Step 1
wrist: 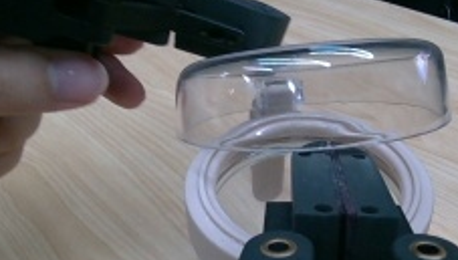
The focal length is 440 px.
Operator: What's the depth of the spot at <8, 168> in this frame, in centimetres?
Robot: 19.3 centimetres
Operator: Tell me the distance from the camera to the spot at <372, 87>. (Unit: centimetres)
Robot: 10.6 centimetres
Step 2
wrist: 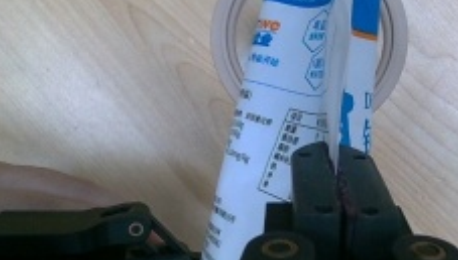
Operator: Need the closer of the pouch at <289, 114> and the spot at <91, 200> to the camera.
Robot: the pouch at <289, 114>
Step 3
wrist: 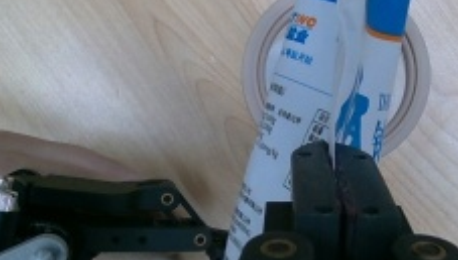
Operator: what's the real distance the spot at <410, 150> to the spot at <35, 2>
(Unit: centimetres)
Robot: 25.0 centimetres
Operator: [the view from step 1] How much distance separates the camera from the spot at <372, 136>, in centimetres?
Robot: 10.6 centimetres
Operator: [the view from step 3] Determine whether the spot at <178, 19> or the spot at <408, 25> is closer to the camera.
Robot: the spot at <408, 25>
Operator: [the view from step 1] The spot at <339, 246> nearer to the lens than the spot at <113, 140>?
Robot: yes
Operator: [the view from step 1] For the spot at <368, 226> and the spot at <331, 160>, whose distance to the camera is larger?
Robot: the spot at <331, 160>
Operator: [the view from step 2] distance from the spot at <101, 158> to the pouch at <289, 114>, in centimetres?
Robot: 17.3 centimetres
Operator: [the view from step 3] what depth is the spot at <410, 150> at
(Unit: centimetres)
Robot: 26.3 centimetres
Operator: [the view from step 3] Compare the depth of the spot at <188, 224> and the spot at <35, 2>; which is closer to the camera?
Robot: the spot at <188, 224>
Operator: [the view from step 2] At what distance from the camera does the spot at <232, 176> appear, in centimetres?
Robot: 15.3 centimetres
